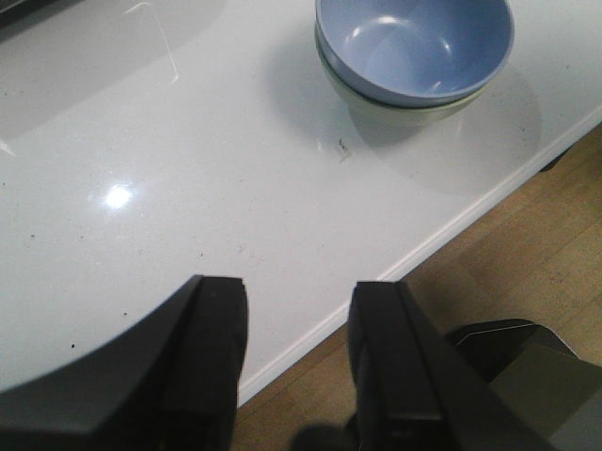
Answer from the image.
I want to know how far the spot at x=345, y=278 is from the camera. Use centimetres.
Around 31.4 centimetres.

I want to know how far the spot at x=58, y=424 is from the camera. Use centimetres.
Around 6.1 centimetres.

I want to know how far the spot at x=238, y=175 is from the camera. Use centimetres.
Around 34.5 centimetres.

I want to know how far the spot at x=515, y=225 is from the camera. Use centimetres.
Around 106.4 centimetres.

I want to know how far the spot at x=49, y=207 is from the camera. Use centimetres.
Around 33.9 centimetres.

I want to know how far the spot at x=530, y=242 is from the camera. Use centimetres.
Around 104.9 centimetres.

